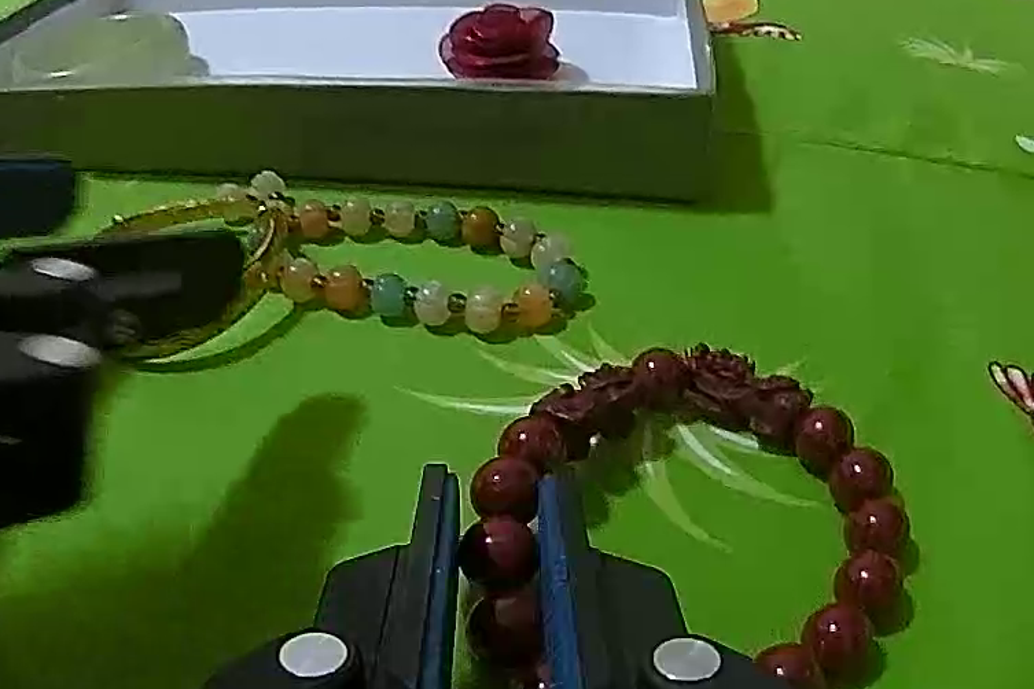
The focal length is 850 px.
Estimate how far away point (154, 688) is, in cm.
11.5
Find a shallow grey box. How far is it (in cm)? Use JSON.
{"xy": [370, 34], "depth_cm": 34.8}
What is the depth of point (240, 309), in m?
0.193
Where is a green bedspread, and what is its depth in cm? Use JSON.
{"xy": [927, 183], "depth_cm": 24.4}
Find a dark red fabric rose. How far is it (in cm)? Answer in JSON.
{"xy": [500, 40], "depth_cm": 27.9}
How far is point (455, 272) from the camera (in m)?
0.207
